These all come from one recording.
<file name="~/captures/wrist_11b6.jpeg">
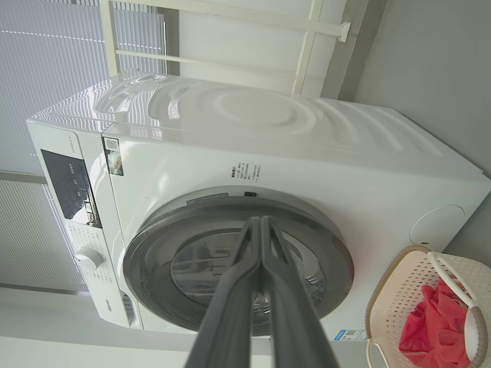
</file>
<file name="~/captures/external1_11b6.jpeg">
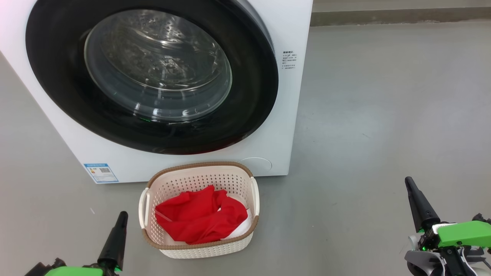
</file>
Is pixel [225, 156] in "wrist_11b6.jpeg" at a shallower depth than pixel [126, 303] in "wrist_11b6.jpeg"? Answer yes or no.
yes

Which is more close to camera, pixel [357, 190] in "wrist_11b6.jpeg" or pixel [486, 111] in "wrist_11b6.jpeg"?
Pixel [357, 190] in "wrist_11b6.jpeg" is closer to the camera.

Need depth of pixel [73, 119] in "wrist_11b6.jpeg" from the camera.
It's 0.448 meters away.

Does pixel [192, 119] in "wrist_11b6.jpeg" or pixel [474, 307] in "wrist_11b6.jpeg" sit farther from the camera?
Pixel [192, 119] in "wrist_11b6.jpeg" is the farther one.

